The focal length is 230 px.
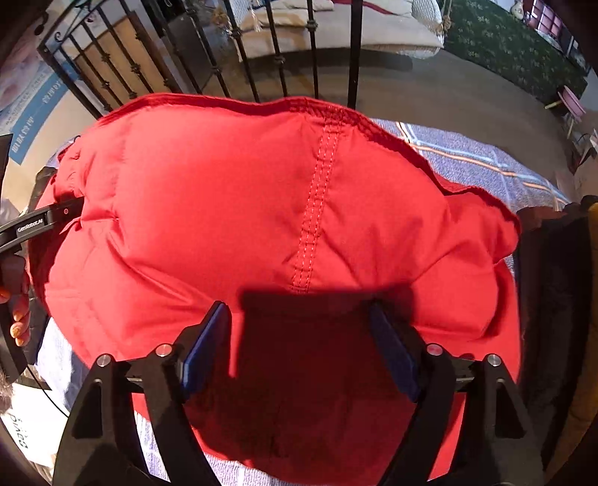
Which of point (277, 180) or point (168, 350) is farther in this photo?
point (277, 180)

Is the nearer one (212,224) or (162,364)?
(162,364)

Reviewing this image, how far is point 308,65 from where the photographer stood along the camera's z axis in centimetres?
104.5

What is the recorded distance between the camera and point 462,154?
245 millimetres

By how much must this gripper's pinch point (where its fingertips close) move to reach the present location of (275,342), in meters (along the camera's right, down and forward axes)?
(-0.014, 0.018, -0.012)

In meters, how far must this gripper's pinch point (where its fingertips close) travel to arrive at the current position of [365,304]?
0.037

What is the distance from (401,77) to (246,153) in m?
1.439

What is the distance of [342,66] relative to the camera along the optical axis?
41.70 inches

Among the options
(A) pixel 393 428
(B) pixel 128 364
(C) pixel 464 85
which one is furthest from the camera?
(C) pixel 464 85

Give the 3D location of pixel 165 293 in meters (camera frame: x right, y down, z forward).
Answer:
(-0.080, 0.031, 0.120)

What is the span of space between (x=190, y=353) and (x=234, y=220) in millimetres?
69

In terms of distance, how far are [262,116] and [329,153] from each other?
0.138 feet

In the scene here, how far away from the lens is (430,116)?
2.938 ft

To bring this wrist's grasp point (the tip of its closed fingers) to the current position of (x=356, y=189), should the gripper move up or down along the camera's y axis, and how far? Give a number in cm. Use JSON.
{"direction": "up", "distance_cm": 6.3}

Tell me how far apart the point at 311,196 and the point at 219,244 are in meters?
0.053

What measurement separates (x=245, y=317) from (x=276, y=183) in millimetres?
75

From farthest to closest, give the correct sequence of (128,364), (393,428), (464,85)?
1. (464,85)
2. (393,428)
3. (128,364)

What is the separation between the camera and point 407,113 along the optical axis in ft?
2.991

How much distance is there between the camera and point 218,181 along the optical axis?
0.373 feet

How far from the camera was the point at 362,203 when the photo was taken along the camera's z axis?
11.0 centimetres

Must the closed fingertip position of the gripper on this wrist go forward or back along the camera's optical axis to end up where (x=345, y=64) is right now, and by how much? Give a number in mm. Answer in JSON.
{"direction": "forward", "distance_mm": 935}

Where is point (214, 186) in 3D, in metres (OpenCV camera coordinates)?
(-0.044, -0.029, 0.114)

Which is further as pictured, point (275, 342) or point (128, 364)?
point (275, 342)

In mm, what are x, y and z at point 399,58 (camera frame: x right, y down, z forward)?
(681, -1238, 1066)

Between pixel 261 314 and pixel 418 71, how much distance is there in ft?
5.371

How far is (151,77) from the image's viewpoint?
0.586 metres

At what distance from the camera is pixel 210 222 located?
0.375 feet
